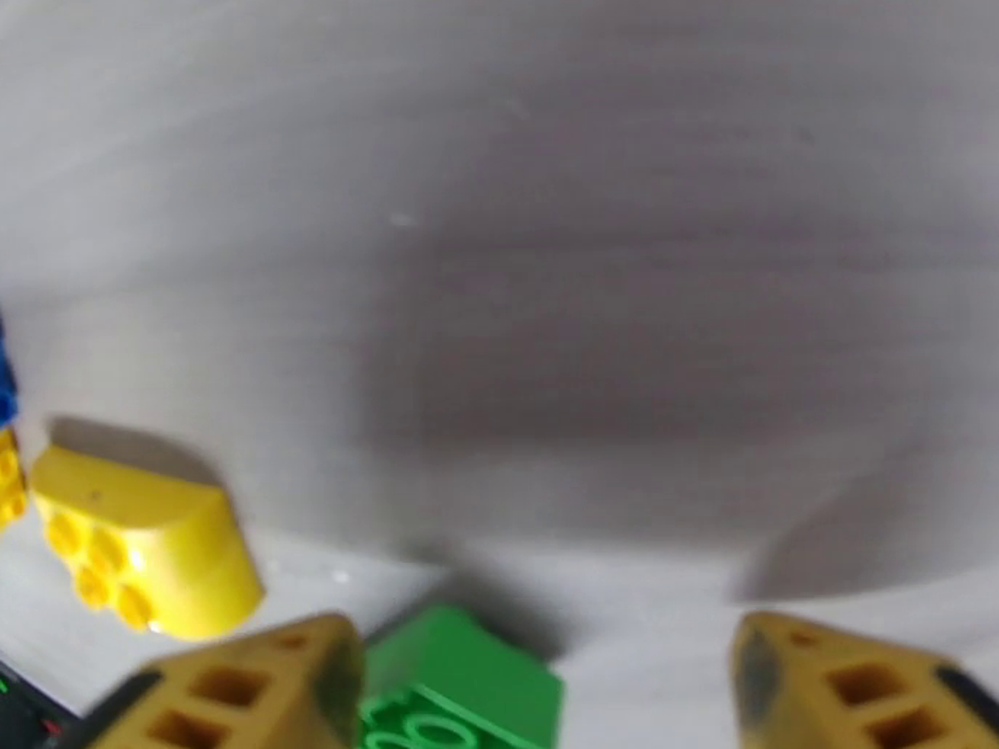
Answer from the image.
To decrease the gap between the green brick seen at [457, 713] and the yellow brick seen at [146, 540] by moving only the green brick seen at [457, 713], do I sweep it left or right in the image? left
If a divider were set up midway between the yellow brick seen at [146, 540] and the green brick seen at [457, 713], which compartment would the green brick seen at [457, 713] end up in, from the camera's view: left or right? right
